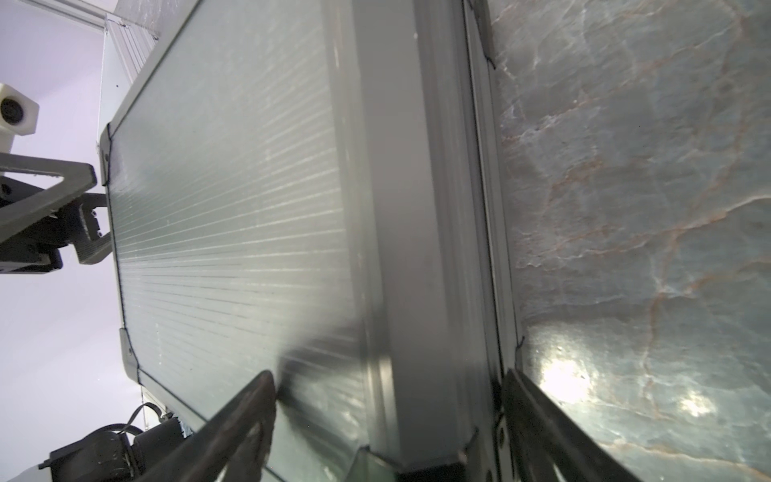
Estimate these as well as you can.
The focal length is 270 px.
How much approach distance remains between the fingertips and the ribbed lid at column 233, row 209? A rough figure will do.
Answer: approximately 3cm
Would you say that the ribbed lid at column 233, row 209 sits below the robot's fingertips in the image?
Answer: no
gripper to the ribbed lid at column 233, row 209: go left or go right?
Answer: left
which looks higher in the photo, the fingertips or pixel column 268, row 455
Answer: the fingertips
